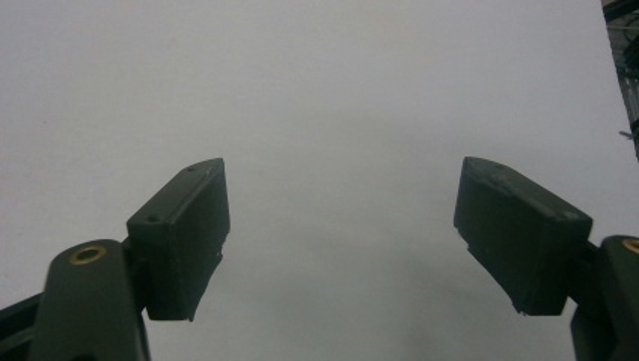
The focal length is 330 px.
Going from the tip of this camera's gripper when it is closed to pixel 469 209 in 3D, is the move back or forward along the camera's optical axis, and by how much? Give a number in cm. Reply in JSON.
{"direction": "back", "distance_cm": 1.8}

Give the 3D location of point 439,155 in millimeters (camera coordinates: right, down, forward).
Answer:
(56, -11, 153)

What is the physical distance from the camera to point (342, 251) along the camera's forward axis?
13.3cm

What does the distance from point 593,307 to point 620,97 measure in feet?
0.51

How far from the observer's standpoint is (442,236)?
0.13m

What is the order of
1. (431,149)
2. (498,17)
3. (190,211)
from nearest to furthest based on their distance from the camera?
(190,211) → (431,149) → (498,17)

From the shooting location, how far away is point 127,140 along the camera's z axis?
0.17 m

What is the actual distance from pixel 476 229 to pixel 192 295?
0.08m

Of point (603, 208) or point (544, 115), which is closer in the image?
point (603, 208)

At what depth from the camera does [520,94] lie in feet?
0.55

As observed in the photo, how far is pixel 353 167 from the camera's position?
0.15 m

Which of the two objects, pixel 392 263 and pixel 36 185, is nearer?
pixel 392 263

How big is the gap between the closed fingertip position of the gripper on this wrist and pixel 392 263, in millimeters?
38

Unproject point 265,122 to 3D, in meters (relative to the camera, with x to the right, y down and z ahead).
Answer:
(-0.027, -0.029, 0.167)

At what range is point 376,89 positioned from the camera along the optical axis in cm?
17.4

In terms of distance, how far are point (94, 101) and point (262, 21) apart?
108mm

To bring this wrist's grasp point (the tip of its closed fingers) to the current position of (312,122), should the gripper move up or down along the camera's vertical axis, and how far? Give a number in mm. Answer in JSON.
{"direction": "up", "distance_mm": 36}

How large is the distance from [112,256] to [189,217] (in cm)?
1.7

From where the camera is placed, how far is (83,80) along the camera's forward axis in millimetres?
188

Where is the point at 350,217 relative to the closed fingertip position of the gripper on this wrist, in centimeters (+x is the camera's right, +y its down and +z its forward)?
(0.5, 0.9, 2.8)

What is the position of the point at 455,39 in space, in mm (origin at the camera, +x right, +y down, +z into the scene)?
(80, -82, 190)

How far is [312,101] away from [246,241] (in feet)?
0.26

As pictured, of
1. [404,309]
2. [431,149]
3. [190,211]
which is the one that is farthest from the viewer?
[431,149]

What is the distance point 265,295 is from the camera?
0.414ft

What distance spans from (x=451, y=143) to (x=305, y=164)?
2.76 inches

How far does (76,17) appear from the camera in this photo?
0.22 m
